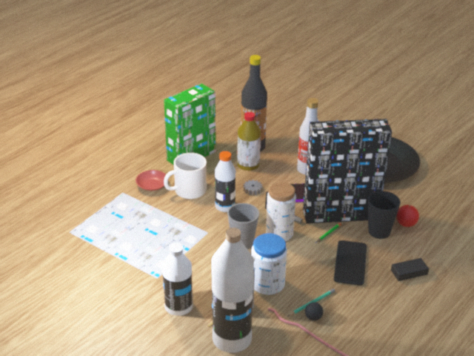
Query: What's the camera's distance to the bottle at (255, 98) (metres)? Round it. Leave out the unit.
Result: 2.3
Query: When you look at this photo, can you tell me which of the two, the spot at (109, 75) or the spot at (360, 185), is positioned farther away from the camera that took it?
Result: spot at (109, 75)
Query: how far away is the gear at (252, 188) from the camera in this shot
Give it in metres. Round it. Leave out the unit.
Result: 2.2
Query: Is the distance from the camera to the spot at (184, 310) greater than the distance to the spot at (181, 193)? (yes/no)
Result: No.
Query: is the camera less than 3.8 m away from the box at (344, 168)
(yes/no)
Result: Yes.
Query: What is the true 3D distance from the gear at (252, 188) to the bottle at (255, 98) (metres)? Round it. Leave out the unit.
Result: 0.3
